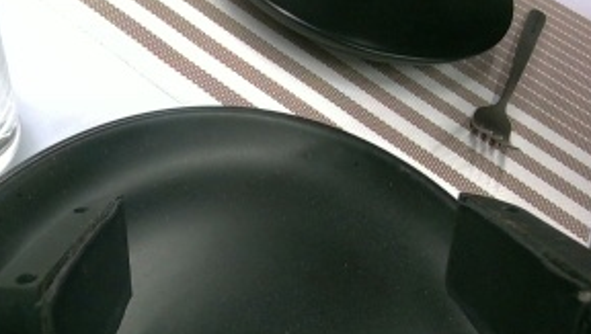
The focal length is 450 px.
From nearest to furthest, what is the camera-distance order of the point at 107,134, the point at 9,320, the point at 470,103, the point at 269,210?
the point at 9,320, the point at 107,134, the point at 269,210, the point at 470,103

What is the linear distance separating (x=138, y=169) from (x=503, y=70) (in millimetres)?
255

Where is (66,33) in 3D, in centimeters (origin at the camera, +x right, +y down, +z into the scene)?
(-11.5, -6.7, 21.4)

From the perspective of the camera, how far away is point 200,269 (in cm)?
15.2

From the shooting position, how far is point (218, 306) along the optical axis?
0.481ft

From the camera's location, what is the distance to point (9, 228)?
12.6 centimetres

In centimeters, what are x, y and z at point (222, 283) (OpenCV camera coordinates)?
(-2.6, 4.1, 15.2)

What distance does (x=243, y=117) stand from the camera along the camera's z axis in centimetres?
17.4

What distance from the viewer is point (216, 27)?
251 mm

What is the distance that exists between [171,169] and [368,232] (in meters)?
0.079

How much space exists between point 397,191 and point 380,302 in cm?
4.3

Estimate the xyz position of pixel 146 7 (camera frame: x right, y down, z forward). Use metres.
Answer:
(-0.082, -0.088, 0.242)

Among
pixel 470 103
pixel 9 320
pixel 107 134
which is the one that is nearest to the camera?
pixel 9 320

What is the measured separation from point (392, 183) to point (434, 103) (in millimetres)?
109

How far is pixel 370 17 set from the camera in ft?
0.941

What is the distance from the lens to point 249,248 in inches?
6.37

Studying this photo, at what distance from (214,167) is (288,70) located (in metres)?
0.099

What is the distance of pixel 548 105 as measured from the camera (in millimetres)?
305

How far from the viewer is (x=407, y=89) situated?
10.67 inches

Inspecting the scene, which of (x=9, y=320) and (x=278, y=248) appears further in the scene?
(x=278, y=248)

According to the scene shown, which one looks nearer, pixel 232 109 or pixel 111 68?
pixel 232 109

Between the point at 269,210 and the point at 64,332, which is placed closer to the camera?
the point at 64,332

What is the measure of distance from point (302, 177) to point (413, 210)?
0.045 meters
